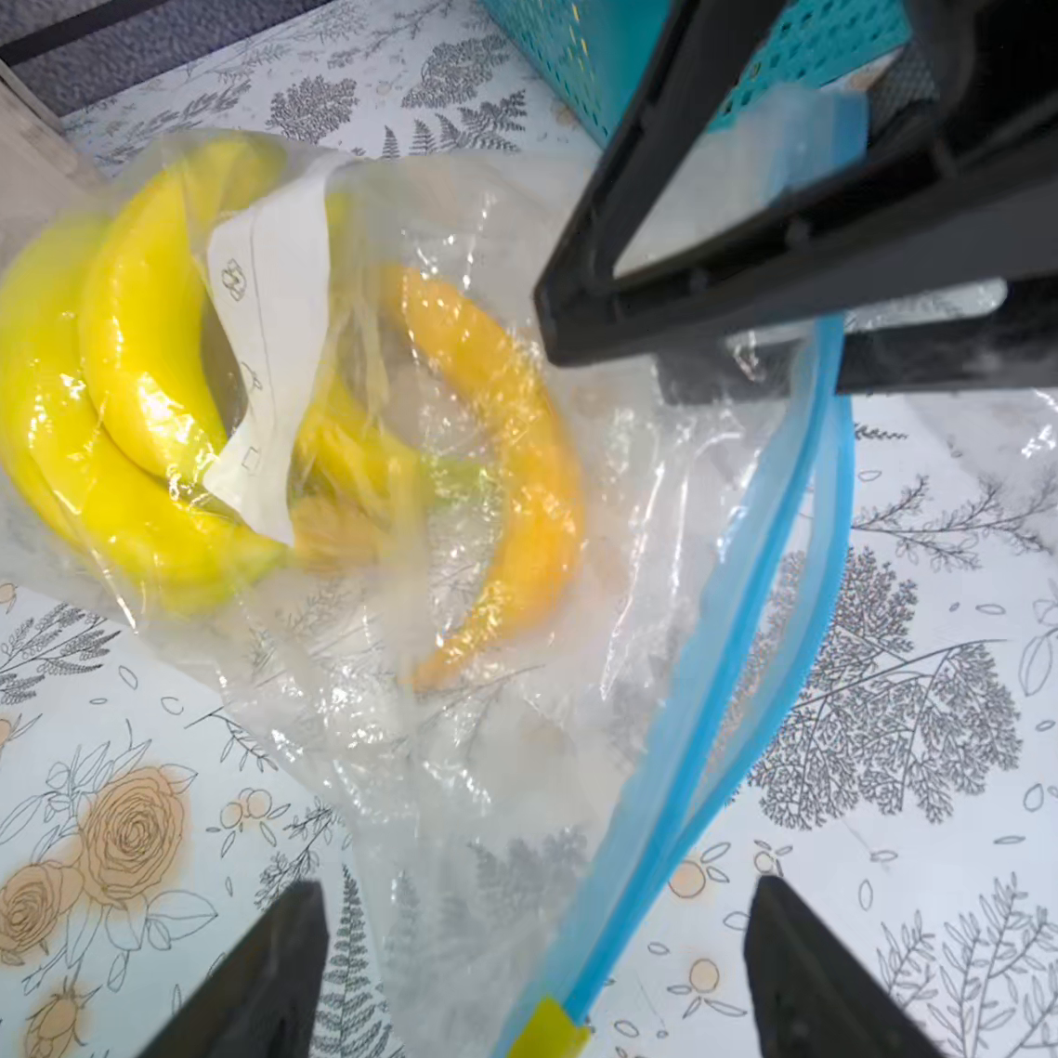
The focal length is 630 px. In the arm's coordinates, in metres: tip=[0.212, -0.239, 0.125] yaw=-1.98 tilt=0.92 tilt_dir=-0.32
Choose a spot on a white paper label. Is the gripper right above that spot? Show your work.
White paper label: at (271, 245)
Going straight down, the gripper lands at: (570, 887)
Offset right in the image ≈ -0.074 m
Offset up in the image ≈ 0.154 m
Image right, in the arm's axes = (cos(yaw), sin(yaw)) = (cos(-1.98), sin(-1.98)) = (-0.398, -0.917)
Image up, in the arm's axes = (-sin(yaw), cos(yaw)) = (0.917, -0.398)
Move = offset right × image right + offset up × image up = -0.074 × (-0.398, -0.917) + 0.154 × (0.917, -0.398) = (0.171, 0.007) m
Target = tip + move = (0.212, -0.239) + (0.171, 0.007) = (0.383, -0.232) m
Distance to move = √(0.171² + 0.007²) = 0.171 m
Lined up (within 0.02 m)? 0.171 ≥ 0.02, so no
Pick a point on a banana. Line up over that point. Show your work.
Banana: at (185, 555)
Going straight down, the gripper lands at: (570, 887)
Offset right in the image ≈ -0.119 m
Offset up in the image ≈ 0.091 m
Image right, in the arm's axes = (cos(yaw), sin(yaw)) = (cos(-1.98), sin(-1.98)) = (-0.398, -0.917)
Image up, in the arm's axes = (-sin(yaw), cos(yaw)) = (0.917, -0.398)
Move = offset right × image right + offset up × image up = -0.119 × (-0.398, -0.917) + 0.091 × (0.917, -0.398) = (0.131, 0.073) m
Target = tip + move = (0.212, -0.239) + (0.131, 0.073) = (0.343, -0.166) m
Distance to move = √(0.131² + 0.073²) = 0.150 m
Lined up already (within 0.02 m)? 0.150 ≥ 0.02, so no
